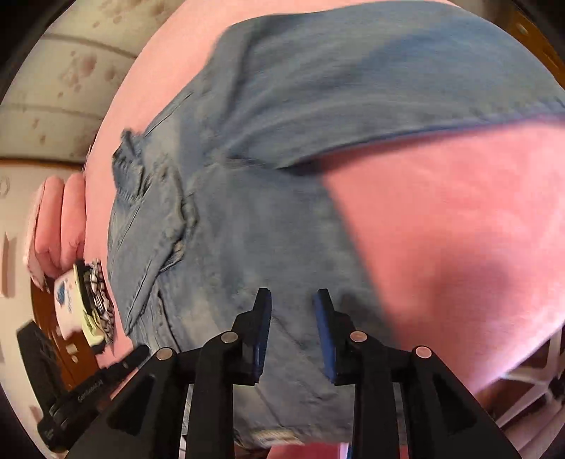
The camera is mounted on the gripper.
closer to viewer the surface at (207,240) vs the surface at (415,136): The surface at (415,136)
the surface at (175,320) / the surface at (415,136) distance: 0.378 m
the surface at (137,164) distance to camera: 0.381 m
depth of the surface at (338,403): 0.160 m
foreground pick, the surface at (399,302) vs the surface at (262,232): The surface at (399,302)
